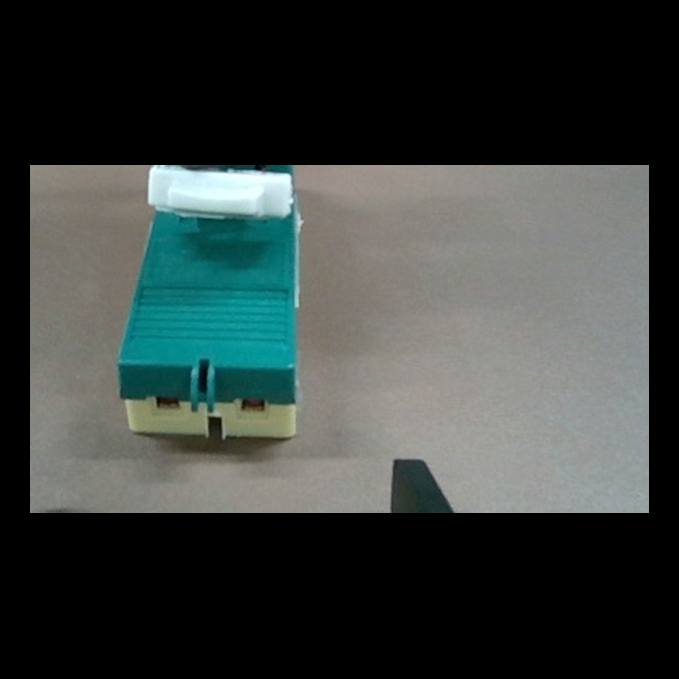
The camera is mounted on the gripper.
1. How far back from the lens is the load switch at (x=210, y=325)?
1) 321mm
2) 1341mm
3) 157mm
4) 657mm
3
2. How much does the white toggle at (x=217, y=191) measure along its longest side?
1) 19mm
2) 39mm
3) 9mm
2
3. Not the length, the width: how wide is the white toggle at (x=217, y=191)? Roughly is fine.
13mm
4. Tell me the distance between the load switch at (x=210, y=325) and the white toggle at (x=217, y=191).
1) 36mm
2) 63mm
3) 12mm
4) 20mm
1
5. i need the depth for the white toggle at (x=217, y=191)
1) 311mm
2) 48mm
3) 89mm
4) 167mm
4
